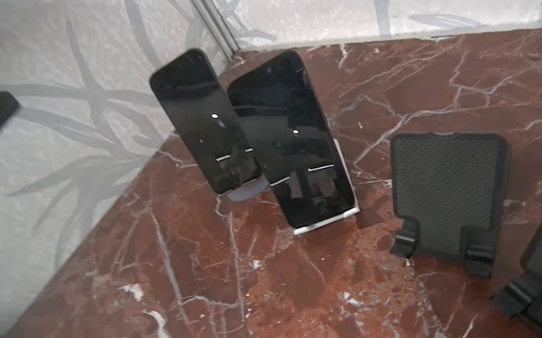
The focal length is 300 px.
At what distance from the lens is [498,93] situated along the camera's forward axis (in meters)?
0.305

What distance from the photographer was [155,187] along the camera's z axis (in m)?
0.532

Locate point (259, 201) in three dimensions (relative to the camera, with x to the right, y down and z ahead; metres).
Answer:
(-0.015, 0.041, 0.384)

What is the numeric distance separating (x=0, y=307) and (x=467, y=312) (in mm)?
739

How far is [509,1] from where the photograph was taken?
1.213 feet

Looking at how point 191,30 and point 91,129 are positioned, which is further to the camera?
point 191,30

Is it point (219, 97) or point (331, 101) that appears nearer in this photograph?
point (219, 97)

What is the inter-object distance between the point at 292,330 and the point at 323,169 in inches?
5.56

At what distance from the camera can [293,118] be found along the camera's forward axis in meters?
0.268

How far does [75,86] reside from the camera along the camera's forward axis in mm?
583

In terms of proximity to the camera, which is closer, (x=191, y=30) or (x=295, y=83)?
(x=295, y=83)

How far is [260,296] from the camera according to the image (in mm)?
298

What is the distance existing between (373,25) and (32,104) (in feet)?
1.923

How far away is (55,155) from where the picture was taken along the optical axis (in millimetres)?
576

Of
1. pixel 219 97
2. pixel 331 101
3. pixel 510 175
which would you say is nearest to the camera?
pixel 510 175

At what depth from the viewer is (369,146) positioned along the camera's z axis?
1.141 feet

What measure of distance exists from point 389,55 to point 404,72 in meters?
0.051

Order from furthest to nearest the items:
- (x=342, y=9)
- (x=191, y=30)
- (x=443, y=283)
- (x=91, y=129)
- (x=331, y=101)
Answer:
(x=191, y=30)
(x=91, y=129)
(x=342, y=9)
(x=331, y=101)
(x=443, y=283)

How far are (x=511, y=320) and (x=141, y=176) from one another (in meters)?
0.574

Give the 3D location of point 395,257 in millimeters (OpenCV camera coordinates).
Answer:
(111, 74, 254)

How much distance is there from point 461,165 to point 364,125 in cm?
19.2

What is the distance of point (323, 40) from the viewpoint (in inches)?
22.38

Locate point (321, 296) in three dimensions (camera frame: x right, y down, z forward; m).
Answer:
(0.047, 0.112, 0.266)
